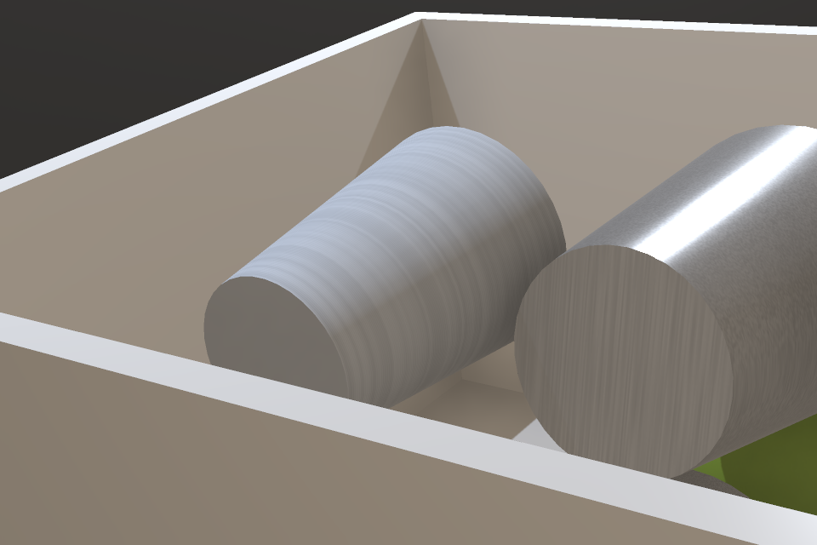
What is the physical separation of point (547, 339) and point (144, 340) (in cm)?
17.4

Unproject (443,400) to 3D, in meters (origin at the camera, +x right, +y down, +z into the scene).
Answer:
(0.016, 0.057, 0.616)

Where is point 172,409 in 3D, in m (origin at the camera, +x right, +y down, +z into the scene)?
(-0.048, 0.028, 0.280)

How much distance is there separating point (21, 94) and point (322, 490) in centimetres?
70.7

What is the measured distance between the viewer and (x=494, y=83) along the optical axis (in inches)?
22.06

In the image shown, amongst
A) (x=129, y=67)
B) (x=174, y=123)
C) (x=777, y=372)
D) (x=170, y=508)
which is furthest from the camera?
(x=129, y=67)

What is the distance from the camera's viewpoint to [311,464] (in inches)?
10.24

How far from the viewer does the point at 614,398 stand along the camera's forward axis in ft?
1.116

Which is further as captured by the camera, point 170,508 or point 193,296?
point 193,296

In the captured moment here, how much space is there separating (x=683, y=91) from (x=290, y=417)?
0.296 meters

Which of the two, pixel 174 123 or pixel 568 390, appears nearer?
pixel 568 390

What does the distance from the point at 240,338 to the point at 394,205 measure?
5.1 cm

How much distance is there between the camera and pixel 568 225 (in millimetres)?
565

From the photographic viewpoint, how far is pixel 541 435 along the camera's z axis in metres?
0.577

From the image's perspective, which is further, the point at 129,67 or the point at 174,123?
the point at 129,67

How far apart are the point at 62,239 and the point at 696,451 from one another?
0.213m

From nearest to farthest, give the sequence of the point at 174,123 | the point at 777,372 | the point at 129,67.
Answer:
the point at 777,372, the point at 174,123, the point at 129,67

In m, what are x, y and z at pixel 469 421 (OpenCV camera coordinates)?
(0.026, 0.064, 0.596)

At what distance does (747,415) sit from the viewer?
12.99 inches

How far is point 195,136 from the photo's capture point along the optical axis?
1.559 ft

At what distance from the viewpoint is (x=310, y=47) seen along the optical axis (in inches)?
36.51

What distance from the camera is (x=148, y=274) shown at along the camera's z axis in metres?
0.467
